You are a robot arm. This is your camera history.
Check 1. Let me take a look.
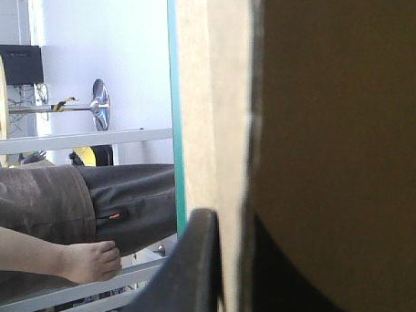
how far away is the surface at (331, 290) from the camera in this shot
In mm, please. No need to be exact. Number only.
135

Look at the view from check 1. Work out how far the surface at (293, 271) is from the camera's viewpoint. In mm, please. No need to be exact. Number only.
85

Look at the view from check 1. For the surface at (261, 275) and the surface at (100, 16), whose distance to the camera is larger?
surface at (100, 16)

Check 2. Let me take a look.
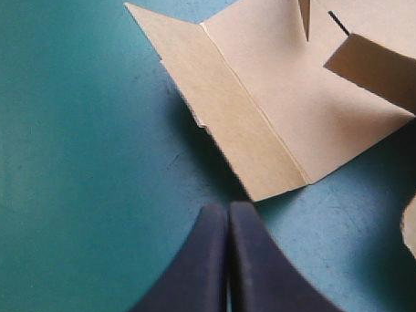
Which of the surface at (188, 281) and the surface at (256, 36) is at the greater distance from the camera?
surface at (256, 36)

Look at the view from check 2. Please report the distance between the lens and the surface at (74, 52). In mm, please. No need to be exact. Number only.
428

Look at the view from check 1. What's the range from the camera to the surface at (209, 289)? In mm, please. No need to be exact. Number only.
82

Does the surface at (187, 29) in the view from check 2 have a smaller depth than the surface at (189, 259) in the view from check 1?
no

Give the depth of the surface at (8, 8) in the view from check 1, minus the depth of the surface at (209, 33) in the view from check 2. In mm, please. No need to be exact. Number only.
3240

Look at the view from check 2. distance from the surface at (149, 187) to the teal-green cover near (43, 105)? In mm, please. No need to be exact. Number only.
129

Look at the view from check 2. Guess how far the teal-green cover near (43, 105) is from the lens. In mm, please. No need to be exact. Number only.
410

